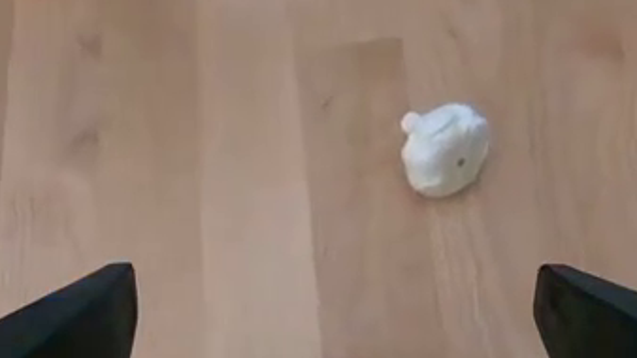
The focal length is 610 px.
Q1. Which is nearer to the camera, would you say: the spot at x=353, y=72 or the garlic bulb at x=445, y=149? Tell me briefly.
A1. That's the garlic bulb at x=445, y=149.

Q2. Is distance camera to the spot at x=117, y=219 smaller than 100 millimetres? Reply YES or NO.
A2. NO.

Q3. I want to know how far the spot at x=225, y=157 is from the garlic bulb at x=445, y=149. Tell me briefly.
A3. Somewhere around 95 millimetres.

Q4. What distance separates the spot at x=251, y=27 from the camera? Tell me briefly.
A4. Estimated at 286 millimetres.

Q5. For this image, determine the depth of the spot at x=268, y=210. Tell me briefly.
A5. Somewhere near 257 millimetres.

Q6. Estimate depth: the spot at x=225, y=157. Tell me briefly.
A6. Maybe 266 millimetres.

